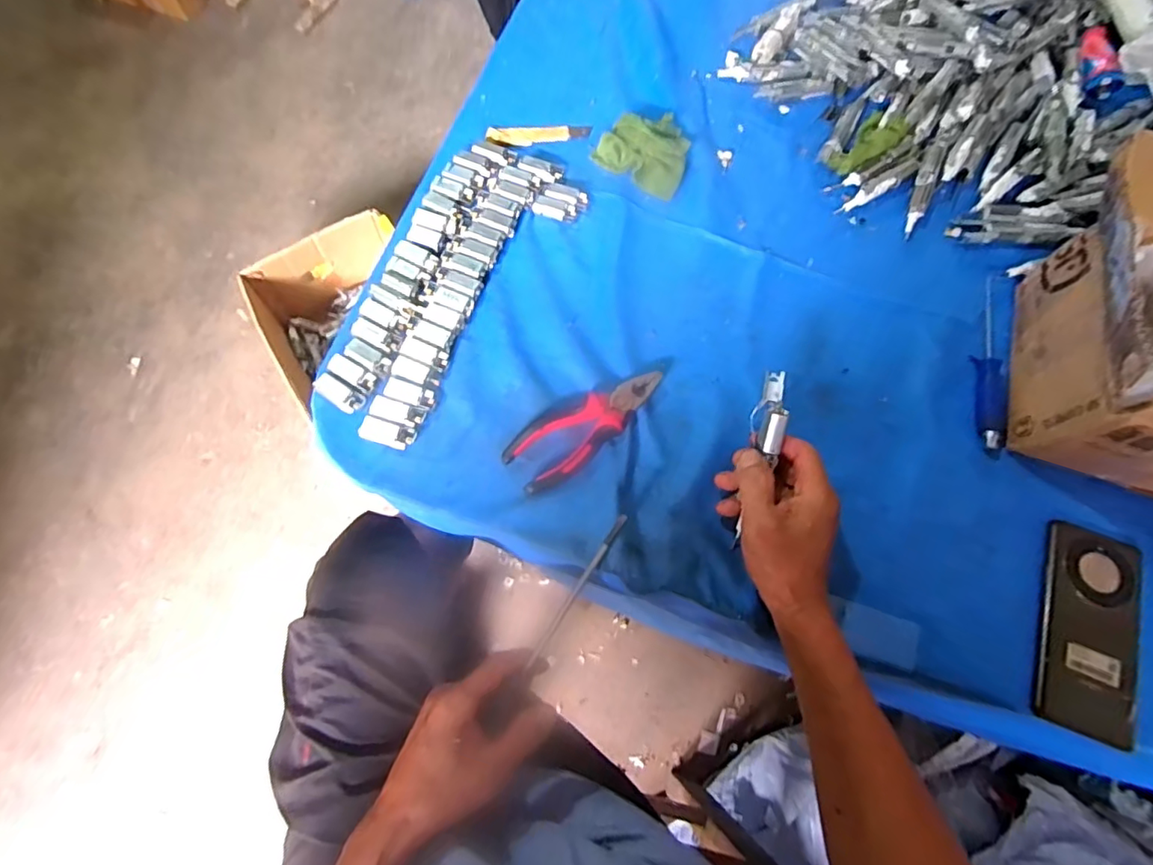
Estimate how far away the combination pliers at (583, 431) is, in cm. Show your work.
Opposite edges: (525, 488), (663, 372)
True span across the line of sight ≈ 15.9 cm
Span in the image = √((663 − 525)² + (488 − 372)²) = 180 px
Focal length ≈ 560 px
Depth = focal length × true span ÷ span in the image = 560 × 15.9 ÷ 180 = 49.5 cm
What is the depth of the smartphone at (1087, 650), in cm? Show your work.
Opposite edges: (1099, 533), (1083, 735)
True span across the line of sight ≈ 16.6 cm
Span in the image = √((1099 − 1083)² + (735 − 533)²) = 203 px
Depth = focal length × true span ÷ span in the image = 560 × 16.6 ÷ 203 = 45.8 cm
